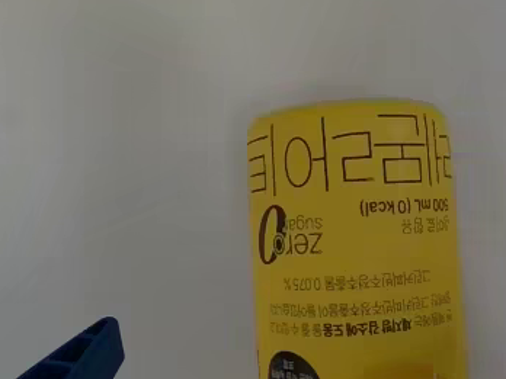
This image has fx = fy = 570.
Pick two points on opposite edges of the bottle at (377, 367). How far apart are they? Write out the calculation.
Physical size: about 5.9 cm
Endpoints: (259, 374), (465, 362)
Size in the image = sqrt((465 - 259)^2 + (374 - 362)^2) = 206 px
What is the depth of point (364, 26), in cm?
22.0
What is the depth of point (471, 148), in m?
0.210
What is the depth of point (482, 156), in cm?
20.9
